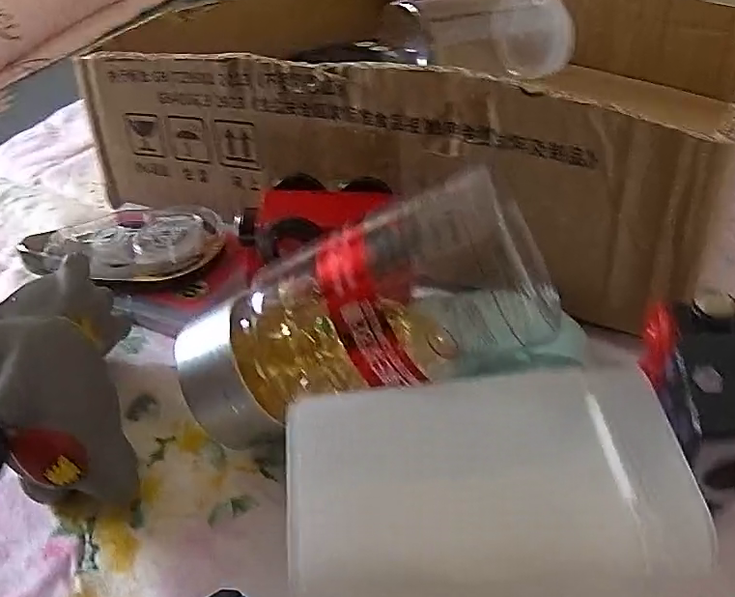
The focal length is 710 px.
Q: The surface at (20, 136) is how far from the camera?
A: about 413 millimetres
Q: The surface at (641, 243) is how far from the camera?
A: about 198 millimetres
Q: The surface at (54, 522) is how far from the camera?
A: about 181 millimetres
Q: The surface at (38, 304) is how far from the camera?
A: about 190 millimetres
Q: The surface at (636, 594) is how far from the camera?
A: about 120 millimetres
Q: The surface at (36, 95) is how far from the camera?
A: about 734 millimetres
